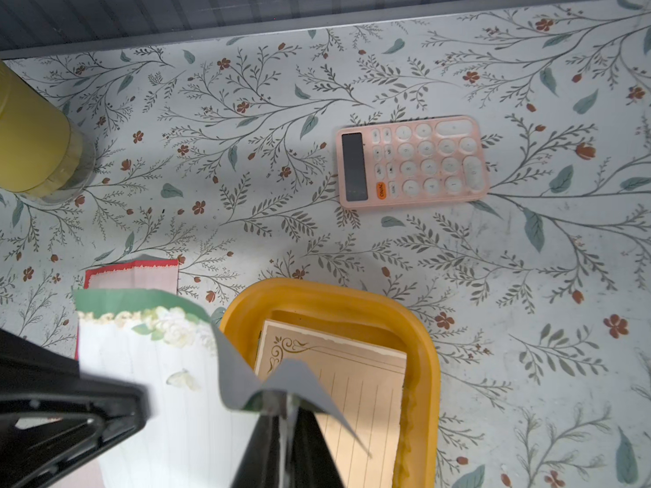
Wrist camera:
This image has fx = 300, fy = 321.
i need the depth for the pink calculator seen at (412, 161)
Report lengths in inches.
11.8 inches.

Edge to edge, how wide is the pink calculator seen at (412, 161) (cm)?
8.9 centimeters.

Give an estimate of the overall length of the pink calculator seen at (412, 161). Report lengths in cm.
14.3 centimeters.

